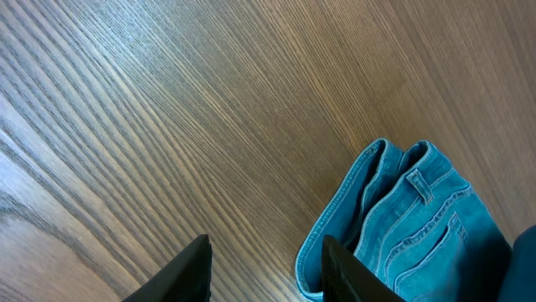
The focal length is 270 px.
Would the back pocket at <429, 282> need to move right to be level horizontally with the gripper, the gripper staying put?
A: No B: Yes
A
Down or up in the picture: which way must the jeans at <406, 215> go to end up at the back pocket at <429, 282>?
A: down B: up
A
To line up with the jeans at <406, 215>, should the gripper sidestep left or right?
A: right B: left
A
